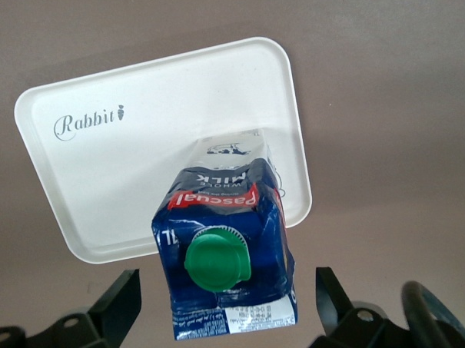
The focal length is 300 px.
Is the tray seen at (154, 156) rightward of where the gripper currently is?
no

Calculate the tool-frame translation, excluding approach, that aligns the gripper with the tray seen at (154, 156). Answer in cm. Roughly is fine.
To center the tray seen at (154, 156) on the tool axis, the gripper moves 9 cm to the left and 5 cm up.

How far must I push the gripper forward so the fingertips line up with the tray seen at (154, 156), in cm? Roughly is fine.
About 18 cm, forward only.

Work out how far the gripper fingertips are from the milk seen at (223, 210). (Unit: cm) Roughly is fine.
The fingertips are 4 cm from the milk seen at (223, 210).

